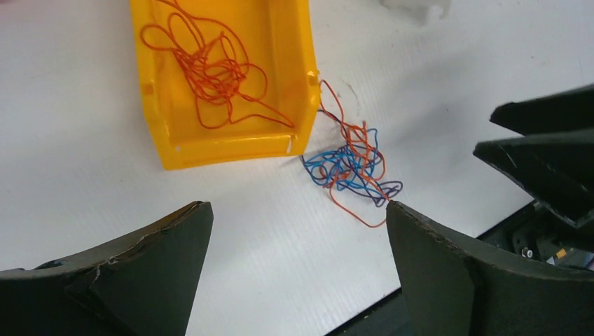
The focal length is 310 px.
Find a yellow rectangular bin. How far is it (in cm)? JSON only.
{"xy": [228, 71], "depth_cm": 27.3}
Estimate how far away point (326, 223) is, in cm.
32.1
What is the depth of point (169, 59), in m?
0.26
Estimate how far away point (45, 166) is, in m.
0.24
